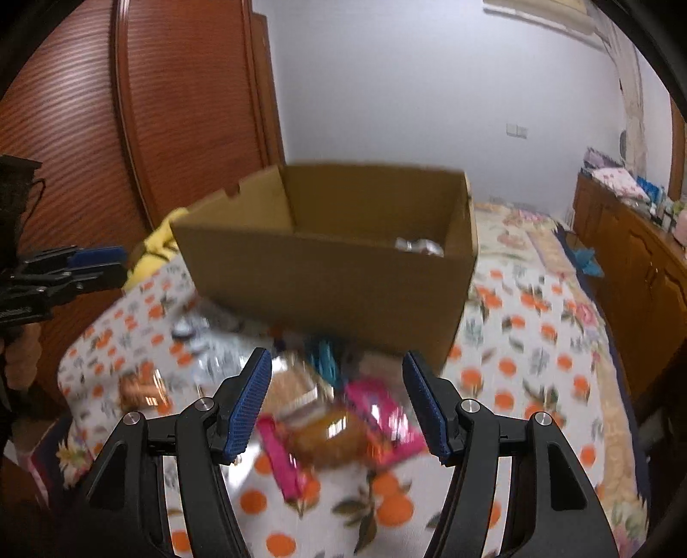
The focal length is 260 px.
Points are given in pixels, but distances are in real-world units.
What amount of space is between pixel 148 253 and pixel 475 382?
76.5 cm

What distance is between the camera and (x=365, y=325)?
22.2 centimetres

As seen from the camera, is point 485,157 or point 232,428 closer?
point 232,428

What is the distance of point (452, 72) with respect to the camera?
51.16 inches

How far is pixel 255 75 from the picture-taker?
96.4cm

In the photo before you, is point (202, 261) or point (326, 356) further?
point (202, 261)

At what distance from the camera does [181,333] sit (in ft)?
0.88

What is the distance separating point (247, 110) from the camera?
1025 millimetres

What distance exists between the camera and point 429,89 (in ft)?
4.77

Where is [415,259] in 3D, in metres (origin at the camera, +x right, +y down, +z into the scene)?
(0.050, -0.016, 0.162)

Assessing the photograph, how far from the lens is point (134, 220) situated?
0.70 m

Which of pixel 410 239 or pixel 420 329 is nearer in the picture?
pixel 420 329

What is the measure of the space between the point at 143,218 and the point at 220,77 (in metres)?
0.70

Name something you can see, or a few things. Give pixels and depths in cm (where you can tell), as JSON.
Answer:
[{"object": "snack pack", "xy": [418, 247]}, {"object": "open cardboard box", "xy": [326, 283], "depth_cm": 20.7}, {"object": "pink pack", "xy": [378, 421], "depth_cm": 18.5}, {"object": "orange-brown pack", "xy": [330, 434], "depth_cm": 15.5}, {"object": "wooden slatted doors", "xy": [180, 128], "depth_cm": 74.2}]

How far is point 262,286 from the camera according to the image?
0.804 ft

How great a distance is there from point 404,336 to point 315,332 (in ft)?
0.30

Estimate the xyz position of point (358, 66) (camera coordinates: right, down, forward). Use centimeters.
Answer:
(16.8, -167.6, 151.2)

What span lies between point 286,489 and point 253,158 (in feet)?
4.42
